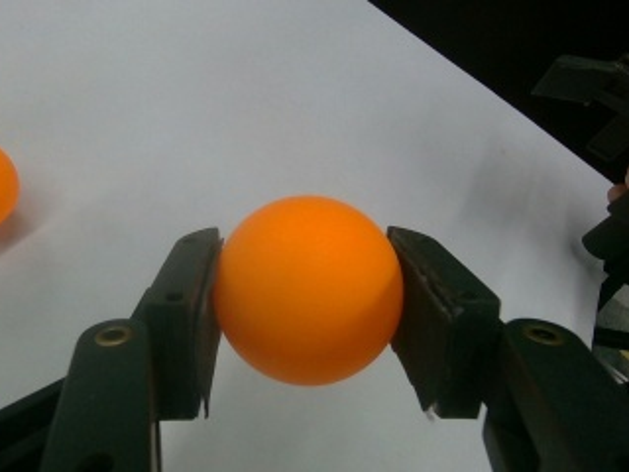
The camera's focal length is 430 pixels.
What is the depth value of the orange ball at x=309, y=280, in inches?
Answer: approximately 2.6 inches
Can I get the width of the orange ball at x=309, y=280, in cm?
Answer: approximately 3.5 centimetres
